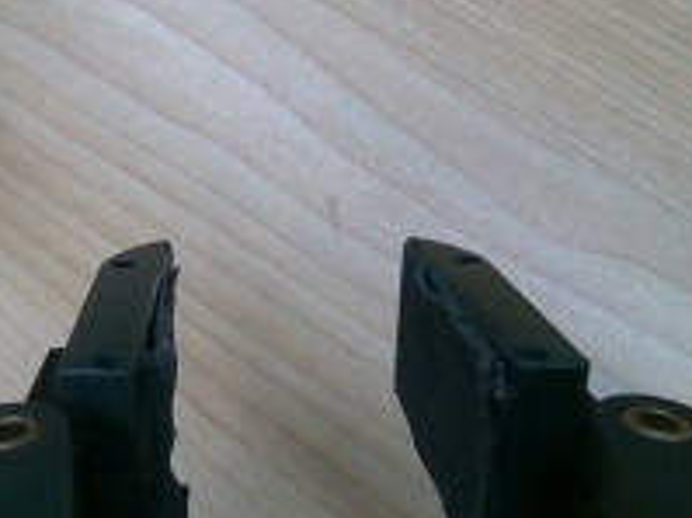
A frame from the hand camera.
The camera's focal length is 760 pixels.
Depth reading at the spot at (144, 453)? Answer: around 0.072 m
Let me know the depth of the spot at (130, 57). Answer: around 0.163 m
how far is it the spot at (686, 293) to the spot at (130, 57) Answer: around 0.123 m
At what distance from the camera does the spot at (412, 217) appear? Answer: around 0.155 m
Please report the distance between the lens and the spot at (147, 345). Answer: around 0.076 m
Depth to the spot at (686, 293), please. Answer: around 0.154 m
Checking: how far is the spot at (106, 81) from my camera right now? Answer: around 0.161 m
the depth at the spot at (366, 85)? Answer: around 0.164 m
